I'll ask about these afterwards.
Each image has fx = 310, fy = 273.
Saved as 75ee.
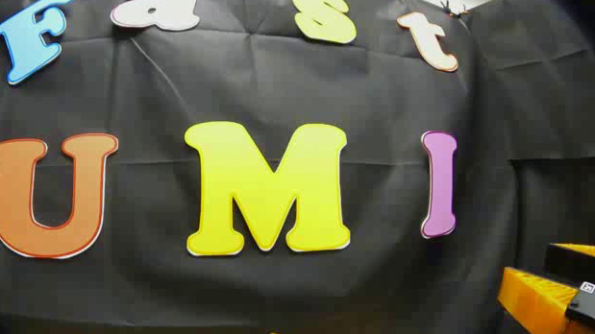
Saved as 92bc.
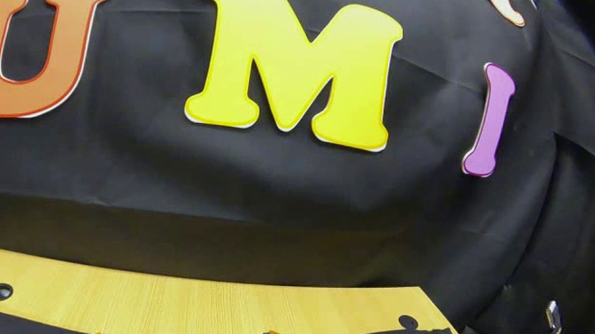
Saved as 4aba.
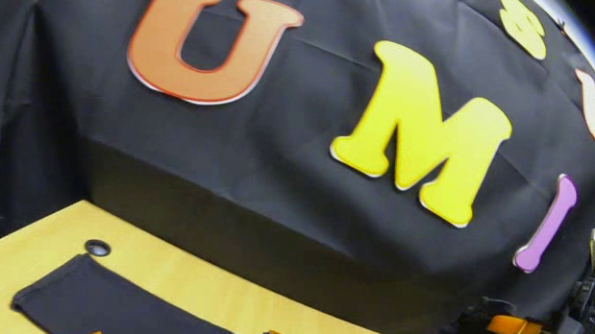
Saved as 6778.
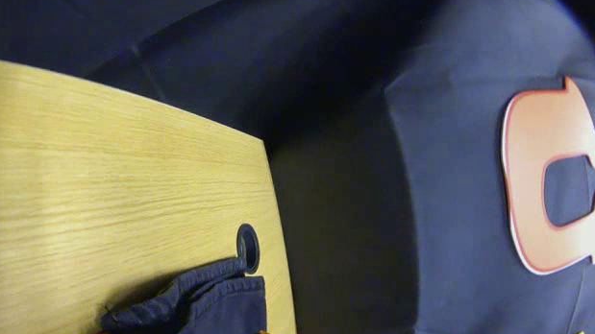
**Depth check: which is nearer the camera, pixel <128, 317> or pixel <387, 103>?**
Pixel <128, 317>.

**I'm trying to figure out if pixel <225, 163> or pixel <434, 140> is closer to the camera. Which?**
Pixel <225, 163>.

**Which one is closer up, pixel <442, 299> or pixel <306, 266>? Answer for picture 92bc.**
Pixel <306, 266>.

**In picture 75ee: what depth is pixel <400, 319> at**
750 mm.

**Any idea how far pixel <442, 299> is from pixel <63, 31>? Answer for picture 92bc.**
1184 mm.

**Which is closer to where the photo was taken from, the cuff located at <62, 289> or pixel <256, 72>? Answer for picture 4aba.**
The cuff located at <62, 289>.

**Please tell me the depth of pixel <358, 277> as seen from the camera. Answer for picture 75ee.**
720 mm.

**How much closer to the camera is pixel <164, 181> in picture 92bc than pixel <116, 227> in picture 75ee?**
84 mm.

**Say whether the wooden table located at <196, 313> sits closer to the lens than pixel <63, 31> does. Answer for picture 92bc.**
No.

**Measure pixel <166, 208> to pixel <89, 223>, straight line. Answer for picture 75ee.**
176 mm.

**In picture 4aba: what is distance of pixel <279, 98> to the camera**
563 mm.

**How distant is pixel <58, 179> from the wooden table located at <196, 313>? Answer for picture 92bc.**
372 mm.

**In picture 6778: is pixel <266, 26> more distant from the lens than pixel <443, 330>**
Yes.

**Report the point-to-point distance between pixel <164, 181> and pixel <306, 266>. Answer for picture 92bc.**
355 mm.

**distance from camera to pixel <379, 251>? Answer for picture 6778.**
377 mm.

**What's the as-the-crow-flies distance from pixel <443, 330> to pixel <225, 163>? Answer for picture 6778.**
383 mm.

